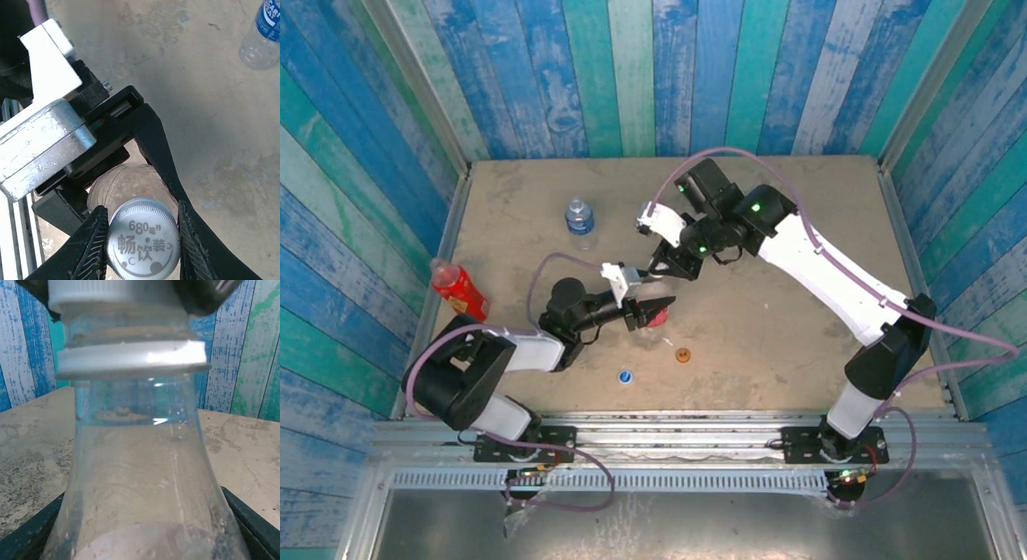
Q1. How far apart are the white cap near (111, 291) and pixel (66, 455) in real space, point to point?
A1. roughly 0.417 metres

Q2. How far from the camera would you say pixel (16, 309) is?
A2. roughly 0.611 metres

Q3. Let me know the depth of the white cap near (111, 291).
A3. roughly 0.047 metres

Q4. Tell me the distance from the viewpoint to pixel (27, 379).
A4. roughly 0.680 metres

Q5. Is the gap between the camera and pixel (214, 433) smaller than 1 metre? Yes or no?
A5. yes

Q6. Could you estimate how far pixel (202, 331) is from the camera?
A6. roughly 0.633 metres

Q7. Pixel (250, 330) or pixel (51, 472): which one is farther away from the camera?
A7. pixel (250, 330)

